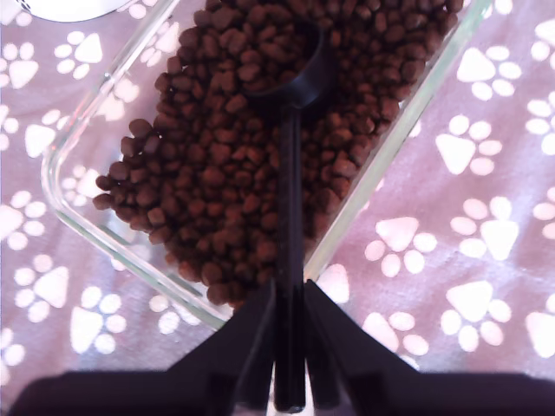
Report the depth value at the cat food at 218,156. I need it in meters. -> 0.177 m
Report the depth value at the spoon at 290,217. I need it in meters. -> 0.141 m
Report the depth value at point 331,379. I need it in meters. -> 0.086 m
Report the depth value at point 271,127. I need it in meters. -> 0.179 m
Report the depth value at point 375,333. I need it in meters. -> 0.190 m
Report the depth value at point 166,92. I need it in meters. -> 0.182 m
